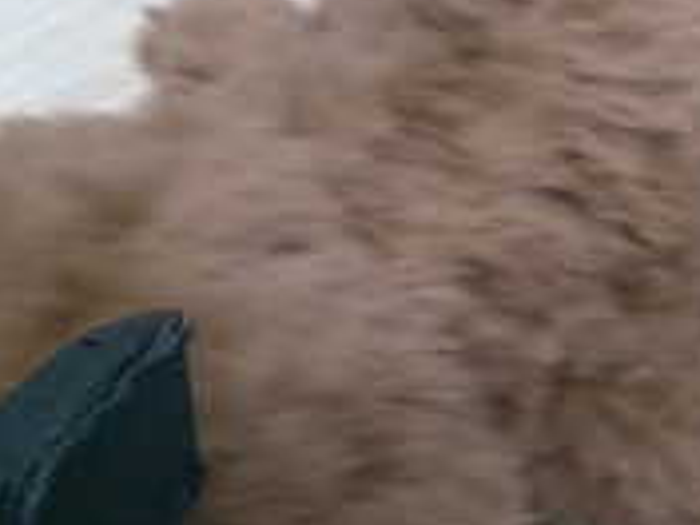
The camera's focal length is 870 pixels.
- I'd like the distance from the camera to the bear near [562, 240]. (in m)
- 0.16 metres
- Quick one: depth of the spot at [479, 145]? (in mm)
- 160 millimetres
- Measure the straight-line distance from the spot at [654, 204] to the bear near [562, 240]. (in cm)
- 2 centimetres
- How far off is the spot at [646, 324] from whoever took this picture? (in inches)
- 7 inches
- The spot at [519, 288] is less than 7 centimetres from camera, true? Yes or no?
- No
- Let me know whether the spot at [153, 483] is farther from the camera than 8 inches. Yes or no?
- No
